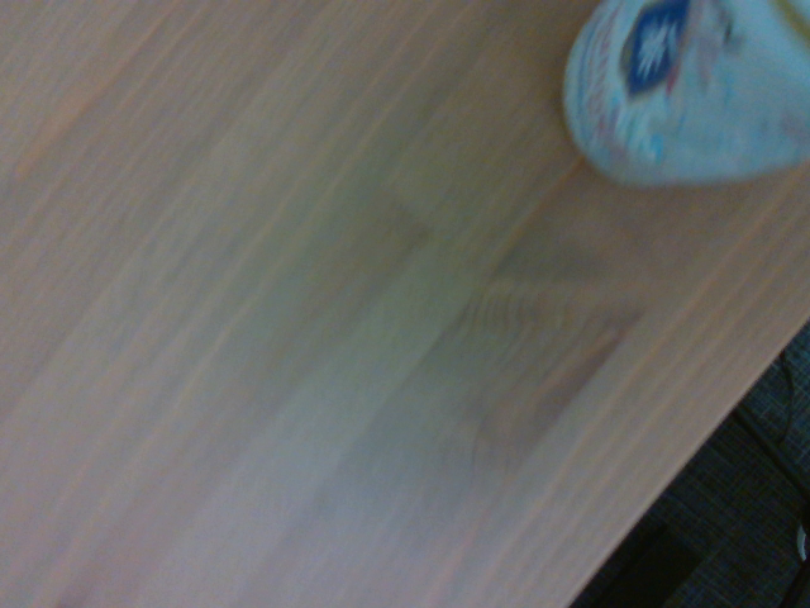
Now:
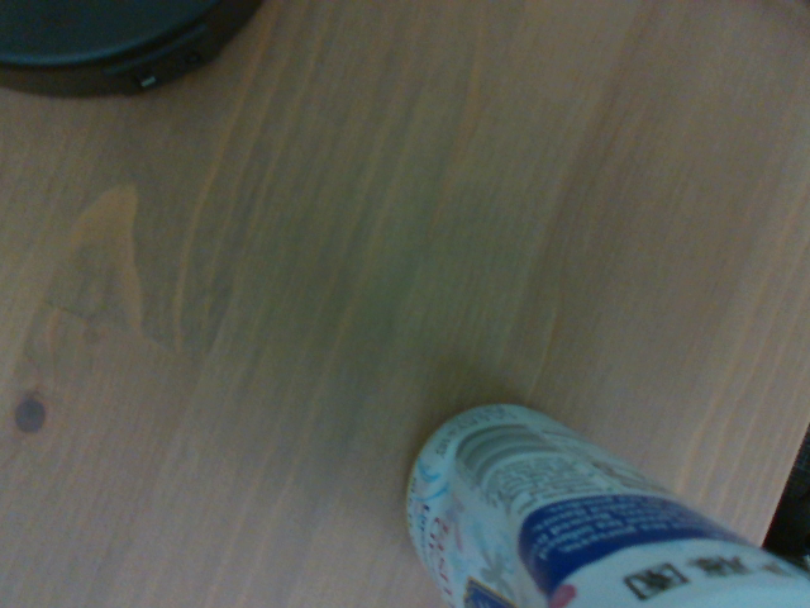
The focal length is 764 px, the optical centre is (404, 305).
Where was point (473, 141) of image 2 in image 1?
out of view
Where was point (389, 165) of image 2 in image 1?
out of view
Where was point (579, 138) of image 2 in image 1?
out of view
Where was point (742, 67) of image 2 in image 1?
out of view
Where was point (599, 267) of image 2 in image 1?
out of view
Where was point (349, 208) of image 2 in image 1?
out of view
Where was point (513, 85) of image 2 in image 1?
out of view
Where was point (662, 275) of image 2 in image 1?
out of view
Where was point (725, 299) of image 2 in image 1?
out of view
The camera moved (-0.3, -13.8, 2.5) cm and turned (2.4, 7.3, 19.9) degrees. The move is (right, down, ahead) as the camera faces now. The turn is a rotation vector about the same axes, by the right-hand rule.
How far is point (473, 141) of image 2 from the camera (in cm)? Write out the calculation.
Same point in image 1: out of view, so can't triangulate
Depth by eye ~ 22.3 cm
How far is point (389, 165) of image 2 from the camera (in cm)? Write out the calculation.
Same point in image 1: out of view, so can't triangulate
Depth by eye ~ 21.9 cm
